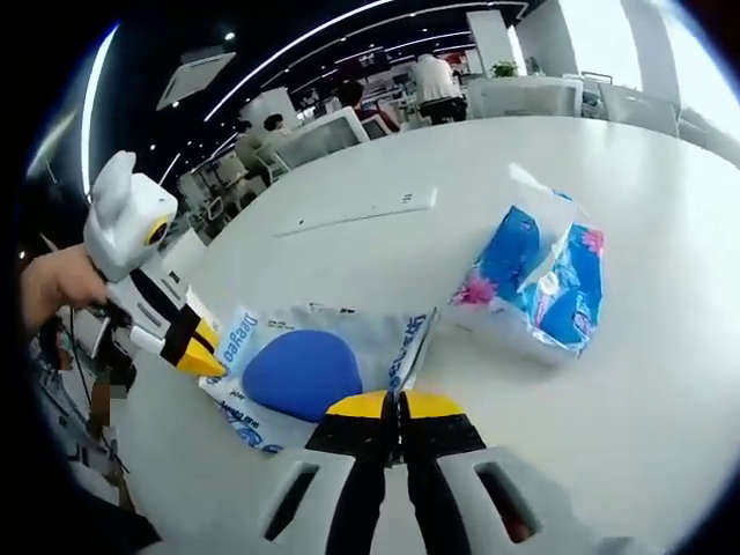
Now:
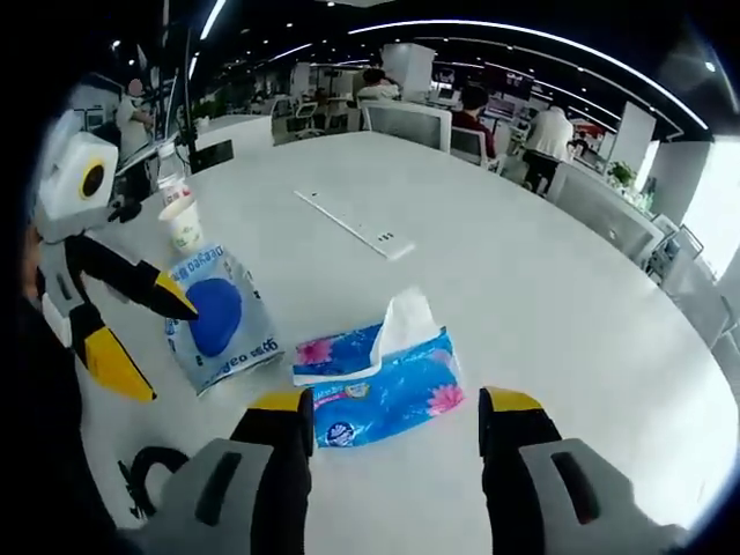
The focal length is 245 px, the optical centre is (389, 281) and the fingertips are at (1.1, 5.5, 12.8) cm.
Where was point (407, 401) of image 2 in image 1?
[582, 261]
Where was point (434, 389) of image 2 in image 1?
[582, 241]
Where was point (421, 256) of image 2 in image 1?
[448, 191]
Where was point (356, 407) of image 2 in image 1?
[564, 297]
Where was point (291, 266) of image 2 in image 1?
[349, 271]
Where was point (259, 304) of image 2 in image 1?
[360, 315]
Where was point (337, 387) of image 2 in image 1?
[535, 294]
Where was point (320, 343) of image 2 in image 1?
[471, 283]
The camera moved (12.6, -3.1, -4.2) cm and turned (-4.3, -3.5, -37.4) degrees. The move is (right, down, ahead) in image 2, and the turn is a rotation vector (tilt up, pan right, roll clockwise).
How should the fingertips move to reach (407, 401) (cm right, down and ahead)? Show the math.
Match in image 1: (582, 261)
Lens distortion: too large to triangulate
Estimated depth ≈ 18.5 cm
Right of the camera ≈ 1.5 cm
Down from the camera ≈ 9.9 cm
From the fingertips = (right, down, depth) - fingertips = (1.5, 9.9, 18.5) - (1.1, 5.5, 12.8) = (0.4, 4.4, 5.7) cm
If I closed now, would that point be between the fingertips? no
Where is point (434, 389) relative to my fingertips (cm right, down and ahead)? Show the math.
Match in image 1: (582, 241)
Lens distortion: too large to triangulate
Estimated depth ≈ 19.4 cm
Right of the camera ≈ 3.8 cm
Down from the camera ≈ 9.2 cm
From the fingertips = (right, down, depth) - fingertips = (3.8, 9.2, 19.4) - (1.1, 5.5, 12.8) = (2.7, 3.7, 6.6) cm
If I closed now, would that point be between the fingertips? no
